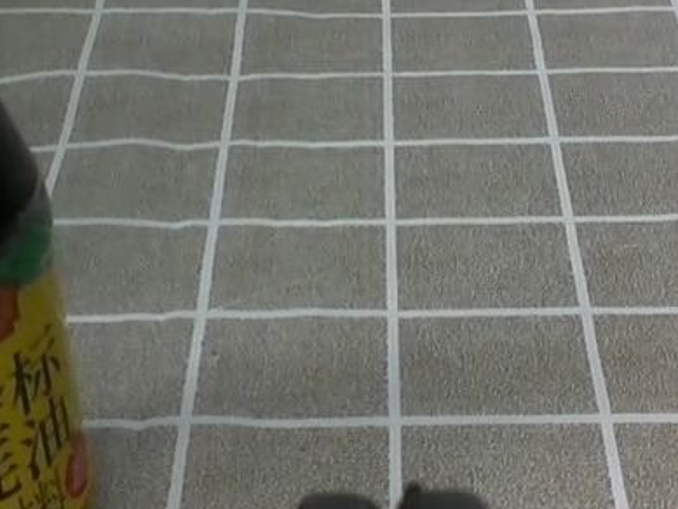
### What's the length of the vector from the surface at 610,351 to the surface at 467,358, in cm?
3.5cm

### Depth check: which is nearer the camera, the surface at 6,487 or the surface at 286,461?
the surface at 6,487

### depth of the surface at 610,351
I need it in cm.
38.9cm

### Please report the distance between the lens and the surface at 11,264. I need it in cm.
28.4cm

